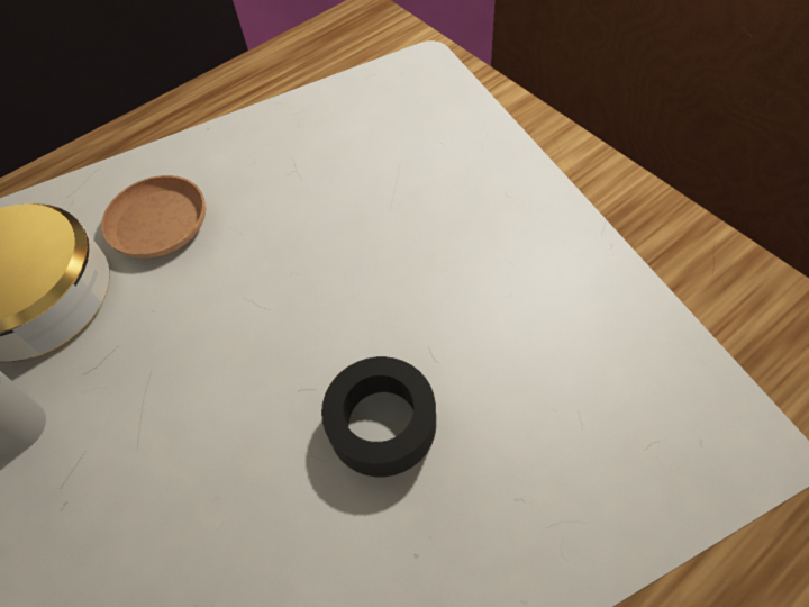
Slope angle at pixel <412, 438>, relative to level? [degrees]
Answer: 0
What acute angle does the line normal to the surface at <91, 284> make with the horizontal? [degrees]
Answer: 0
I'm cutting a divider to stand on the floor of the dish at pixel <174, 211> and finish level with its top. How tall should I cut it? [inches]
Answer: 0.3
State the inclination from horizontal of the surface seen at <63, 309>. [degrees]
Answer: 90
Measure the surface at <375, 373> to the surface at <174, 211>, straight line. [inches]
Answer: 6.9
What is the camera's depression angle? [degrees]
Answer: 57
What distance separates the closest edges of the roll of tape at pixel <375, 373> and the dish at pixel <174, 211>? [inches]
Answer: 5.2
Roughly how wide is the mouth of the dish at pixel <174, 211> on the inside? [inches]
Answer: 2.3
